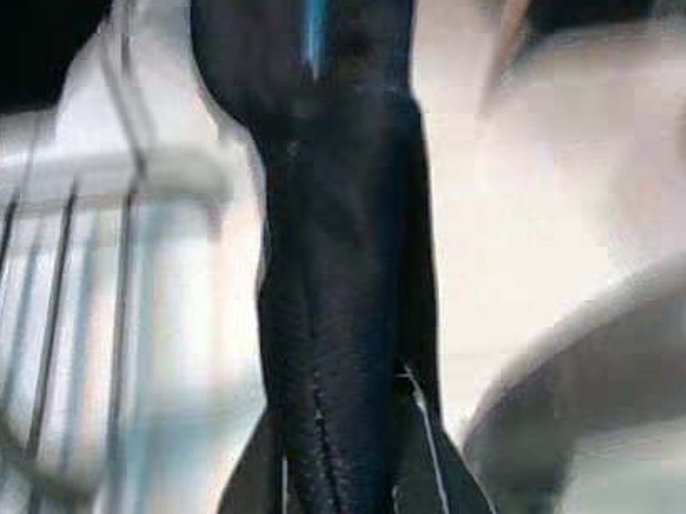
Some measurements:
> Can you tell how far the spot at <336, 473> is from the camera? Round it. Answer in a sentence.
It's roughly 7 cm from the lens.
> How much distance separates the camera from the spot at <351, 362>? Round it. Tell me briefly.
Depth: 8 cm.
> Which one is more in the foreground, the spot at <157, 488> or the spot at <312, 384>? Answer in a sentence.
It looks like the spot at <312, 384> is nearer.
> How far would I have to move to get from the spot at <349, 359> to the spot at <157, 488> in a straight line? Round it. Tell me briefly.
About 92 cm apart.
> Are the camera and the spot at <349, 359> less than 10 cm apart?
yes
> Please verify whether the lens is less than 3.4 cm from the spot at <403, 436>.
no
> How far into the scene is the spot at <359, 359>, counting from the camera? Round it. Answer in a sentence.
The depth is 8 cm.
